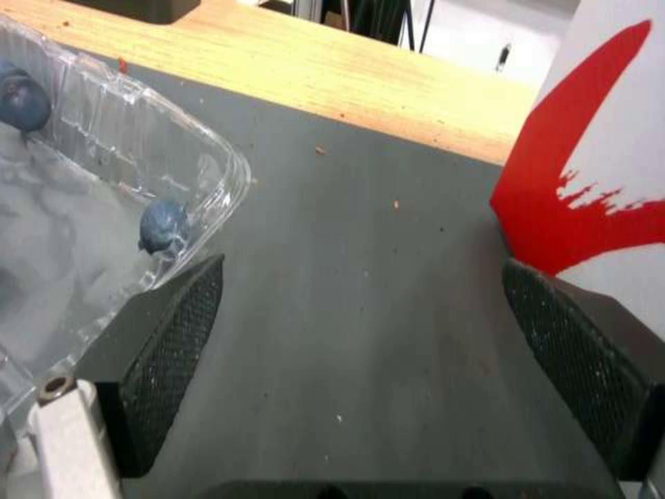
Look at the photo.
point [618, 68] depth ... 130 mm
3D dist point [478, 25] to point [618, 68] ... 2582 mm
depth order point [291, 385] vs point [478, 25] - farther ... point [478, 25]
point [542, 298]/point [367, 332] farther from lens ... point [367, 332]
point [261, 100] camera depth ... 267 mm
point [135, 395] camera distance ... 73 mm
